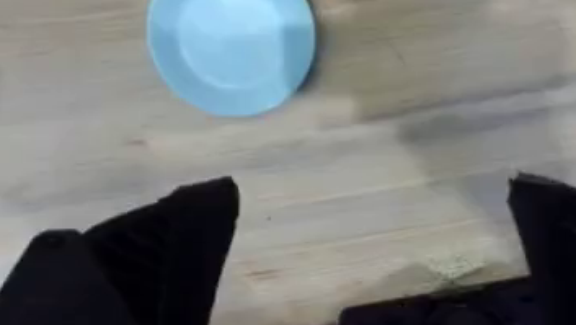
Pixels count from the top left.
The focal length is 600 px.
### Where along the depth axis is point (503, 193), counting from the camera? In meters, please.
0.450

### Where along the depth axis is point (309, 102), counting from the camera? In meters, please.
0.440

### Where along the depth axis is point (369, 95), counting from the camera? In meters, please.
0.434

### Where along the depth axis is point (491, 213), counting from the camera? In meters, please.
0.457

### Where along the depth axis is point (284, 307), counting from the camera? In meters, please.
0.498

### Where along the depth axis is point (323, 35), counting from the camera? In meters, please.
0.422

